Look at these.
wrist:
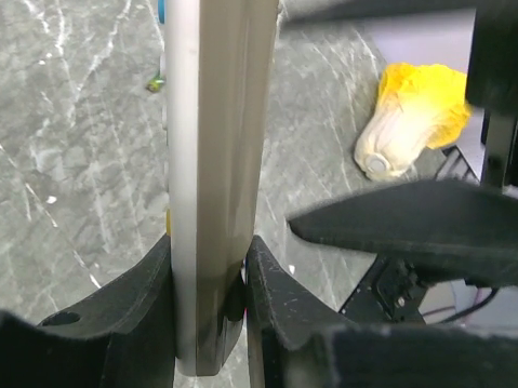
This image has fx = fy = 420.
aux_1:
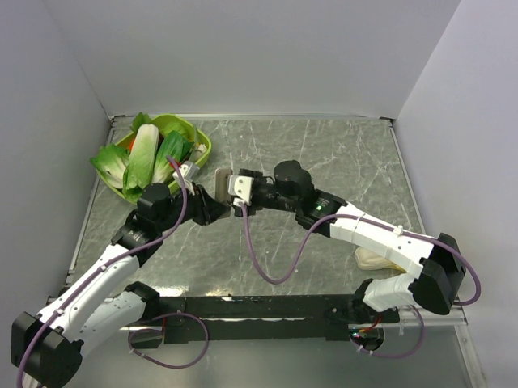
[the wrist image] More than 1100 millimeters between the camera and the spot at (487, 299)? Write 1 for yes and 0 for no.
0

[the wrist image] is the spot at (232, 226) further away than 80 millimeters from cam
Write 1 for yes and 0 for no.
1

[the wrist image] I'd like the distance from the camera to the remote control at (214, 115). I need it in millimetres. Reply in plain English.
81 millimeters.

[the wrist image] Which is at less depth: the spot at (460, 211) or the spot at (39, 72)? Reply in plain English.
Closer: the spot at (460, 211)

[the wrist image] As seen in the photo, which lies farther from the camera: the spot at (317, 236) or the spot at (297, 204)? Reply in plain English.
The spot at (297, 204) is farther.

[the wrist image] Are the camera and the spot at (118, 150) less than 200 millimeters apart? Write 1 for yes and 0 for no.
0

